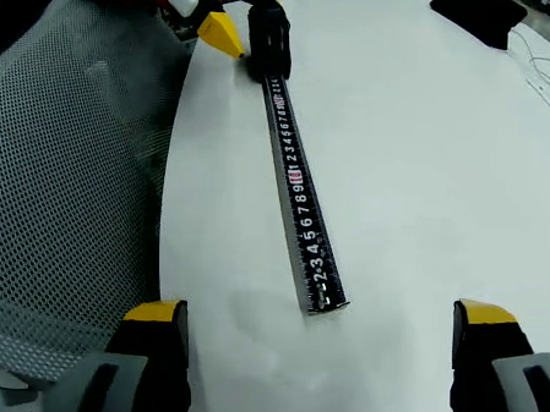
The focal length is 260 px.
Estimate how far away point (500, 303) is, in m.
0.15
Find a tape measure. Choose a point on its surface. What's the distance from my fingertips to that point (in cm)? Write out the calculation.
Where the fingertips would meet: pixel (320, 302), depth ≈ 12.5 cm
Tape measure: pixel (311, 258), depth ≈ 16.5 cm
Forward = object depth − fingertip depth = 16.5 − 12.5 = 4.0 cm
Right of the fingertips ≈ -0.5 cm
Down from the fingertips ≈ -1.3 cm
Total distance = √(forward² + right² + down²) = √(4.0² + (-0.5)² + (-1.3)²) = 4.2 cm
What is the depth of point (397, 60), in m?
0.33
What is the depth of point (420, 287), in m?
0.17
